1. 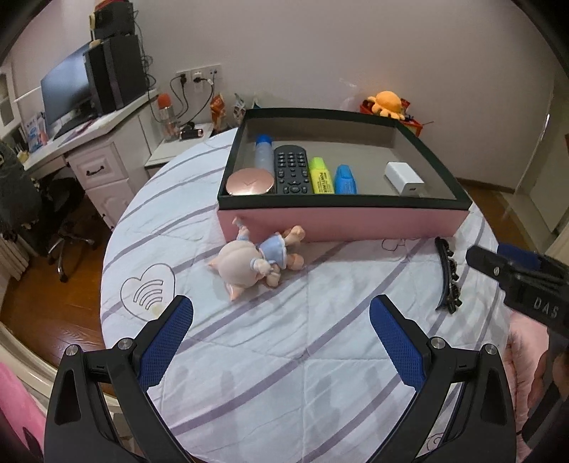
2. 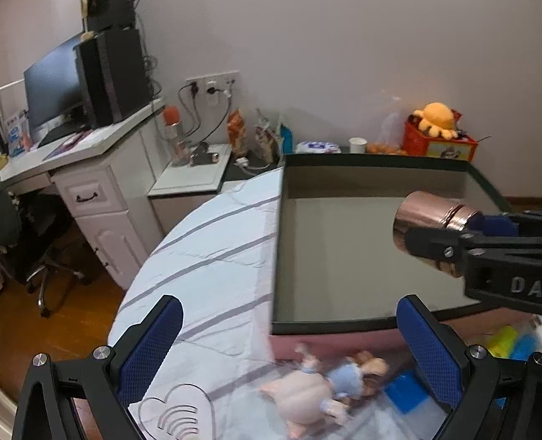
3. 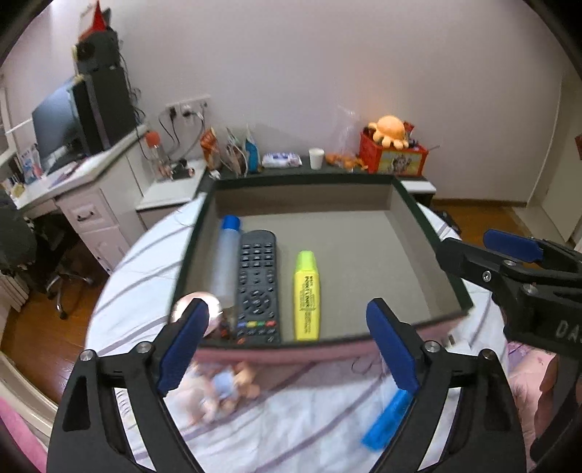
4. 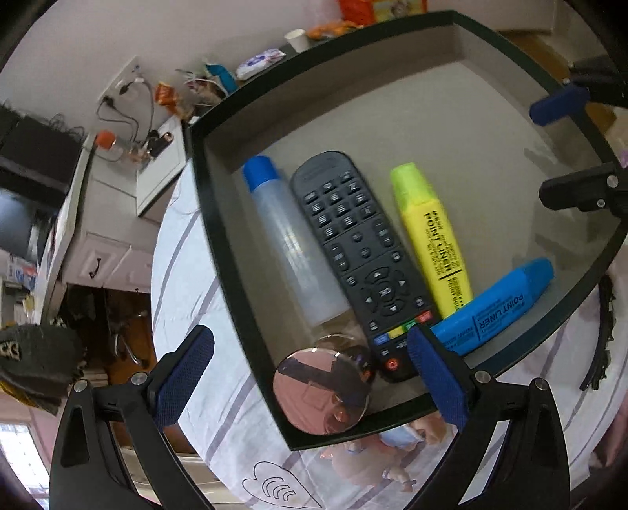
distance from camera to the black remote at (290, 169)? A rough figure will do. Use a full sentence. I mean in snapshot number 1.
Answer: Seen from the camera, the black remote at (290, 169) lies at a depth of 26 cm.
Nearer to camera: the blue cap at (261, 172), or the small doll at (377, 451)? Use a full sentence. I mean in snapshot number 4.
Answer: The blue cap at (261, 172) and the small doll at (377, 451) differ in depth, and the closer of them is the small doll.
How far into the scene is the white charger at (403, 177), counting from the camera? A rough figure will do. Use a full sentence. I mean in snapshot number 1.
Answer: By my estimate, the white charger at (403, 177) is 25 cm from the camera.
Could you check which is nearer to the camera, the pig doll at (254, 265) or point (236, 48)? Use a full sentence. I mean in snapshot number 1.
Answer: Checking the pig doll at (254, 265) against point (236, 48), the one with less depth is the pig doll at (254, 265).
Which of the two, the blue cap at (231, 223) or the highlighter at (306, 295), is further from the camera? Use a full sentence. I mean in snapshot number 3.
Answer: Of the blue cap at (231, 223) and the highlighter at (306, 295), the one sitting further away is the blue cap.
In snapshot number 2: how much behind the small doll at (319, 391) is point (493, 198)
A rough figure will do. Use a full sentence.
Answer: How much farther point (493, 198) is than the small doll at (319, 391) from the camera: 11 cm.
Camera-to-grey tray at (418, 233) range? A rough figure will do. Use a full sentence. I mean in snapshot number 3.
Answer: The distance between the lens and the grey tray at (418, 233) is 25 cm.
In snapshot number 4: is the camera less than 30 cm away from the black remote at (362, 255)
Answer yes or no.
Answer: yes
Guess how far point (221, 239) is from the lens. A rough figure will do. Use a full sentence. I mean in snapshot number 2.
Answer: Point (221, 239) sits 29 cm from the camera.
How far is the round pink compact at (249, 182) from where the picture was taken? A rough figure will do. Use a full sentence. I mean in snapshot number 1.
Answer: The distance between the lens and the round pink compact at (249, 182) is 19 cm.
